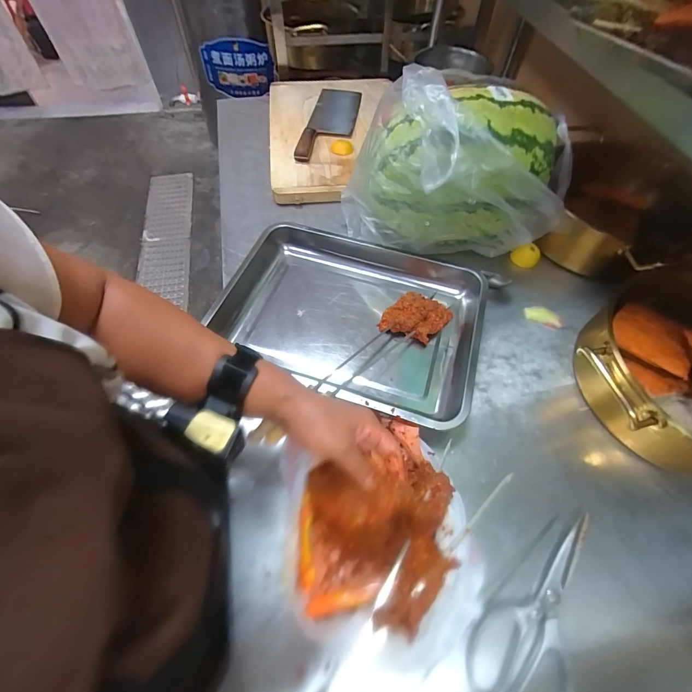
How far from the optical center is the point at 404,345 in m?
0.54

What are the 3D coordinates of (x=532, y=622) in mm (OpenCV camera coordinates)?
(199, 294, 359)

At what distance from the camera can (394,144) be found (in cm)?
48.4

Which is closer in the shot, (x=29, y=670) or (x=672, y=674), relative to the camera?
(x=29, y=670)

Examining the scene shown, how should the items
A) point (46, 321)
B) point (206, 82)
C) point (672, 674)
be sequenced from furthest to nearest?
point (206, 82) > point (672, 674) > point (46, 321)

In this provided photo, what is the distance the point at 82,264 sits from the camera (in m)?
0.29

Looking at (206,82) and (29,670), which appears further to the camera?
(206,82)

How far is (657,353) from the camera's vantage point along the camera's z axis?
1.553 feet

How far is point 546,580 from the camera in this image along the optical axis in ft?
1.25

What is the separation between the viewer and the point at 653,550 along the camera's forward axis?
405mm

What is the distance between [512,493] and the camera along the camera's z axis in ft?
1.40

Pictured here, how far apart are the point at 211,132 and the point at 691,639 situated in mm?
2756

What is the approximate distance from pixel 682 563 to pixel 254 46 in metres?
2.07

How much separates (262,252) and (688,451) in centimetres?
66.5

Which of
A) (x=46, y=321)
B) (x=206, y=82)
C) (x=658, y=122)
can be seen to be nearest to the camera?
(x=46, y=321)

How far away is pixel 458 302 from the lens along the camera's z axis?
22.59 inches

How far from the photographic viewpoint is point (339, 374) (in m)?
0.51

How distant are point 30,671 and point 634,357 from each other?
65.2cm

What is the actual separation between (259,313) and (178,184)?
1841 millimetres

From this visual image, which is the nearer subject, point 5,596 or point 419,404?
point 5,596

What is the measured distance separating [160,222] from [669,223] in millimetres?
2043

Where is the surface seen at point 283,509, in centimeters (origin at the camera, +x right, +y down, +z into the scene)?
(-7.7, 20.2, 41.7)

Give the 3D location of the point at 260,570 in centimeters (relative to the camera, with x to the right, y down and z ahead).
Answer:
(-9.8, 25.6, 38.5)
